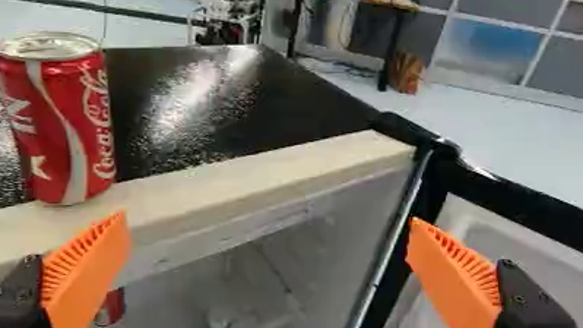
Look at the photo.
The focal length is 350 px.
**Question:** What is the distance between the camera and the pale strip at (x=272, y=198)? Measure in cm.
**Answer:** 29 centimetres.

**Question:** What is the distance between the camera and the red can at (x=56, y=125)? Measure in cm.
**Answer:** 20 centimetres.

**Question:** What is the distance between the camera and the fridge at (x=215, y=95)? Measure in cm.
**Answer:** 44 centimetres.

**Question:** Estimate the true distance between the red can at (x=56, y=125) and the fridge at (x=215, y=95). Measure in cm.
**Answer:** 24 centimetres.

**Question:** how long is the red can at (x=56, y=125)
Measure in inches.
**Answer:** 4 inches.

